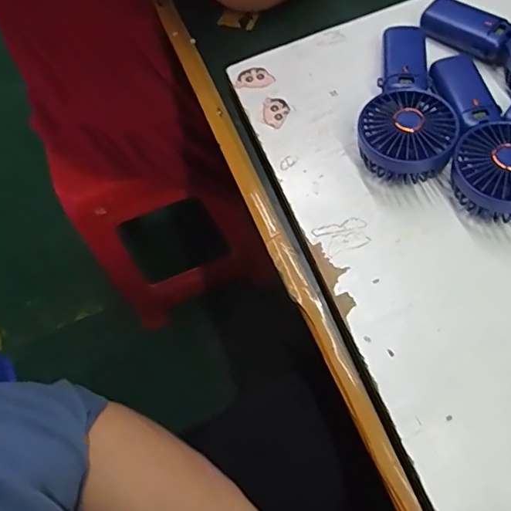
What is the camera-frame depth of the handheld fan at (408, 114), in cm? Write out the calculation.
Edges: (423, 32), (378, 177)
Real size parallel to the image plane ≈ 14.3 cm
Apparent size = √((423 - 378)² + (177 - 32)²) = 152 px
Focal length ≈ 500 px
Distance from the camera = focal length × real size / apparent size = 500 × 14.3 / 152 = 47.0 cm
